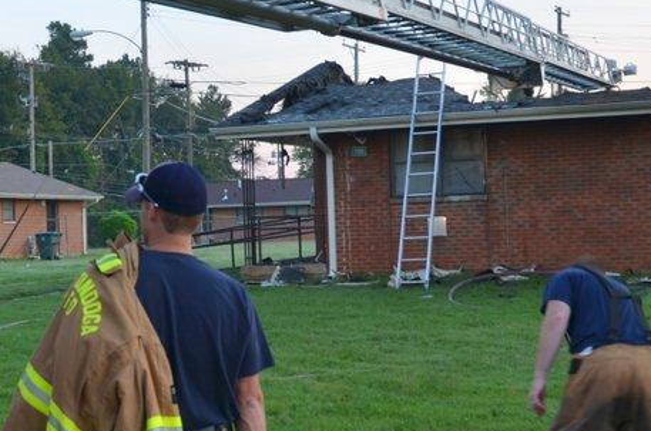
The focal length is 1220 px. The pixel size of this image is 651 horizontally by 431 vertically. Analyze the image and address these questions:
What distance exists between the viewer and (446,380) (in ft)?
32.7

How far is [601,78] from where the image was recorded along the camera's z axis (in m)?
31.0

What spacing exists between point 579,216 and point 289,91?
6.26 m

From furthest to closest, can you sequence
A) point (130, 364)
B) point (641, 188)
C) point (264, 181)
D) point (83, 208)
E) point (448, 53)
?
1. point (264, 181)
2. point (83, 208)
3. point (448, 53)
4. point (641, 188)
5. point (130, 364)

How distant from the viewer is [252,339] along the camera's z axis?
358 centimetres

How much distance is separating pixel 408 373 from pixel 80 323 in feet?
24.3

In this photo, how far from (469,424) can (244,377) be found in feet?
16.4

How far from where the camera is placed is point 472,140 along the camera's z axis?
19.4 meters

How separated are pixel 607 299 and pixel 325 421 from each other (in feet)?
11.6

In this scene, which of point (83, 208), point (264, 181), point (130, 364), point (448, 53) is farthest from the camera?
point (264, 181)

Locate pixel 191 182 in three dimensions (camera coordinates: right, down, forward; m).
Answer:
(-0.40, -0.10, 3.59)

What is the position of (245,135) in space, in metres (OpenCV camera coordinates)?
(-1.37, -1.37, 20.89)

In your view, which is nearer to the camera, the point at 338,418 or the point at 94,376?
the point at 94,376

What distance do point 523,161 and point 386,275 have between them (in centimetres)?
284

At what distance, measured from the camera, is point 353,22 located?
1746 cm

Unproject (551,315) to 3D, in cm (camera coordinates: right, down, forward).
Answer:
(102, 45, 547)

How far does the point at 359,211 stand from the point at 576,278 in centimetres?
1450

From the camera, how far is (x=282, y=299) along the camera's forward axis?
17429 mm

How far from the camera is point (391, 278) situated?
19161mm

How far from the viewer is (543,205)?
62.5 ft

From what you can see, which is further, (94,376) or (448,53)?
(448,53)

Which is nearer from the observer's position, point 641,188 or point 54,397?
point 54,397

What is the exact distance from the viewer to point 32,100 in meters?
63.8
